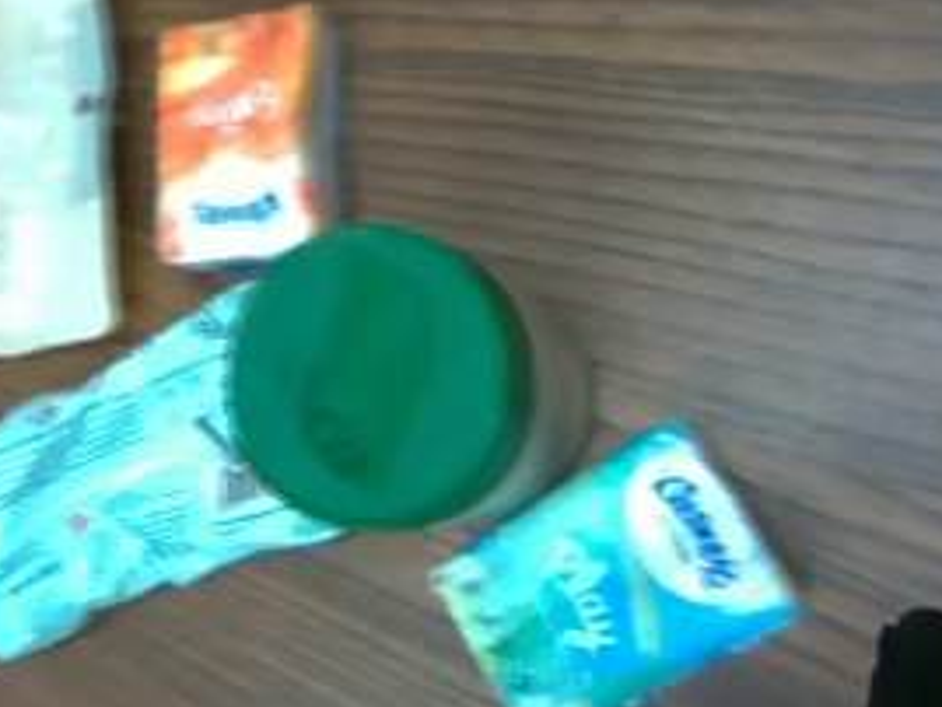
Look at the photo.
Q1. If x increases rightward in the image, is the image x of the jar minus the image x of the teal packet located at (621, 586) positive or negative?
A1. negative

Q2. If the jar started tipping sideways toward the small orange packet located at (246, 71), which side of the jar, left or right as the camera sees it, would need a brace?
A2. left

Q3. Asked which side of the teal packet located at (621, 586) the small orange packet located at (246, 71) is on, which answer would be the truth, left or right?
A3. left

